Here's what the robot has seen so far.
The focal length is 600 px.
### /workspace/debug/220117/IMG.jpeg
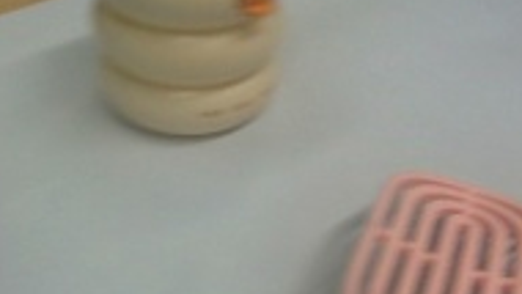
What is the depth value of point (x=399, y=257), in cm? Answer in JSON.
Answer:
{"value_cm": 23.5}
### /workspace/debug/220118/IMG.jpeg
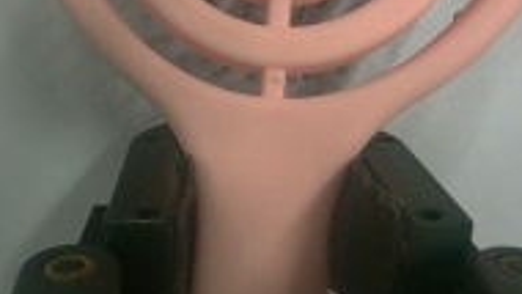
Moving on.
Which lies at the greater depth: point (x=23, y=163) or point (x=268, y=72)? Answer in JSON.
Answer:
{"value": "point (x=23, y=163)"}
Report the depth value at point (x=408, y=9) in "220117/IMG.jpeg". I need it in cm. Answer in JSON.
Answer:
{"value_cm": 46.1}
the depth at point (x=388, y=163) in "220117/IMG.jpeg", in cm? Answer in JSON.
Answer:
{"value_cm": 32.6}
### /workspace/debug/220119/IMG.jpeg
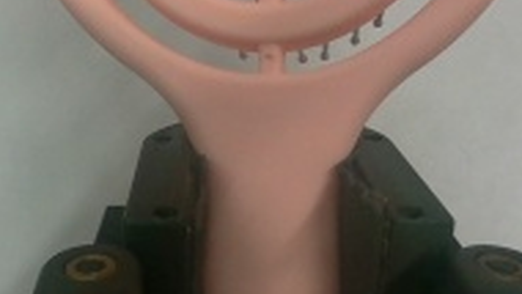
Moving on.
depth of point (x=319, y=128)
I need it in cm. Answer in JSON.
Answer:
{"value_cm": 8.5}
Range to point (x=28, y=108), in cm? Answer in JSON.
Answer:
{"value_cm": 17.6}
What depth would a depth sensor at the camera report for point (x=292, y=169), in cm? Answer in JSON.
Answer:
{"value_cm": 8.6}
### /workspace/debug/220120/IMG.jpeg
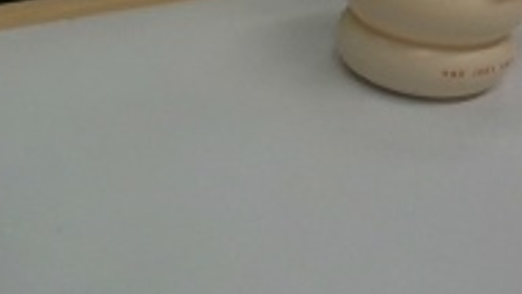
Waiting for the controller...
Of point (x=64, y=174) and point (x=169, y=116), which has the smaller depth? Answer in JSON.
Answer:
{"value": "point (x=64, y=174)"}
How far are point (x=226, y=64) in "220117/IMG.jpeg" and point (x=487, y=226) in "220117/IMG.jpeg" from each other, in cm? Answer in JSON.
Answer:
{"value_cm": 13.9}
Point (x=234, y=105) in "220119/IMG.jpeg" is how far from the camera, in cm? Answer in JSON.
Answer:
{"value_cm": 8.5}
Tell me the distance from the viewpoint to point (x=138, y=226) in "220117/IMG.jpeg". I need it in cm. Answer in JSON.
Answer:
{"value_cm": 27.5}
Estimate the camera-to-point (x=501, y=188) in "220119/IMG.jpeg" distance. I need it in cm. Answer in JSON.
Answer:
{"value_cm": 16.5}
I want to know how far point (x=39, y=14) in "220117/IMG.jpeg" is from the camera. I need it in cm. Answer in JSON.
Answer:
{"value_cm": 41.2}
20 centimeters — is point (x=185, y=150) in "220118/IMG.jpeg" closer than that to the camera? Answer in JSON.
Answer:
{"value": true}
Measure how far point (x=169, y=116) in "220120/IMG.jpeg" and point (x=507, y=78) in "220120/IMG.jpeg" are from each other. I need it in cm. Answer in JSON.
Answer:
{"value_cm": 20.7}
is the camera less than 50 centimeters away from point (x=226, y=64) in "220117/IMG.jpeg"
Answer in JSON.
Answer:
{"value": true}
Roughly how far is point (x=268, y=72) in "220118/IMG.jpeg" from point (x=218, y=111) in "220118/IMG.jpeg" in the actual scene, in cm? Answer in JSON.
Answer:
{"value_cm": 0.8}
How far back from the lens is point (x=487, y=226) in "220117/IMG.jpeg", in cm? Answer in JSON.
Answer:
{"value_cm": 25.6}
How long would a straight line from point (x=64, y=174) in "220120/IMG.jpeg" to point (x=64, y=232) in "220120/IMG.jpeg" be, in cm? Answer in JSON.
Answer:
{"value_cm": 4.0}
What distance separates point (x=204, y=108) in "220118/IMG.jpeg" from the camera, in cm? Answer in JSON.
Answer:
{"value_cm": 8.0}
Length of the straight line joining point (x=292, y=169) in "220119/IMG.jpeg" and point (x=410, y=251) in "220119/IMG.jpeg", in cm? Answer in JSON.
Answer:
{"value_cm": 2.0}
